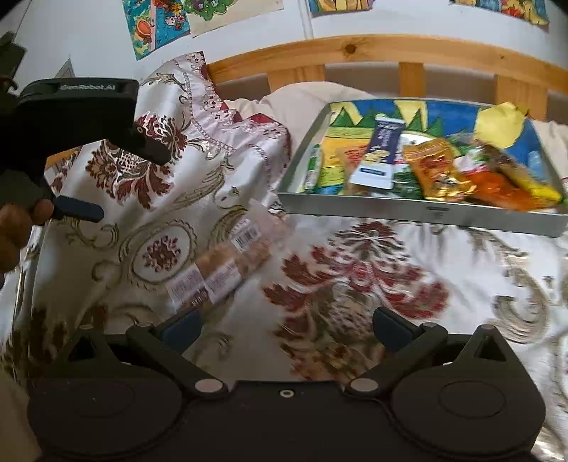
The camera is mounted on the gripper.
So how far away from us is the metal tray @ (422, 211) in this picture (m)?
It's roughly 0.242 m from the lens.

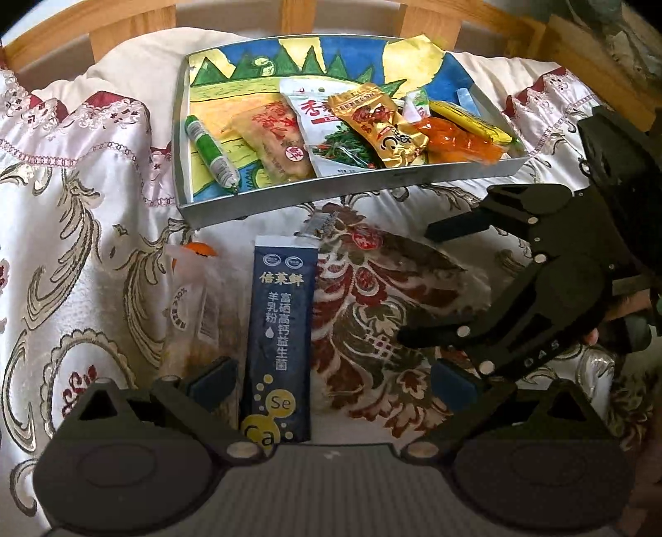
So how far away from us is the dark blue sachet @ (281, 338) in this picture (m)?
It's roughly 0.176 m from the lens.

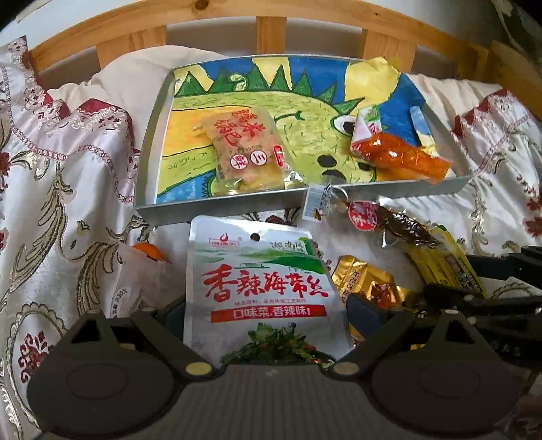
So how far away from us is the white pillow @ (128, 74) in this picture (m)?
It's roughly 0.252 m from the lens.

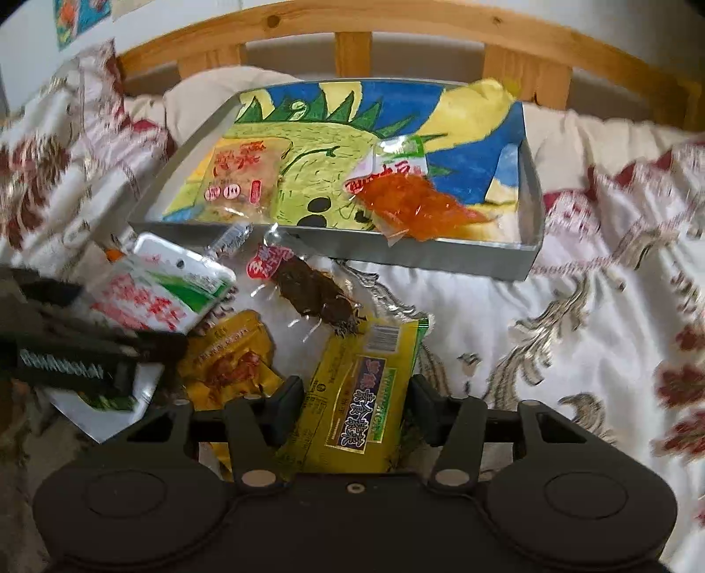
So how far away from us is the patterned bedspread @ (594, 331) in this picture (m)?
It's roughly 0.171 m from the lens.

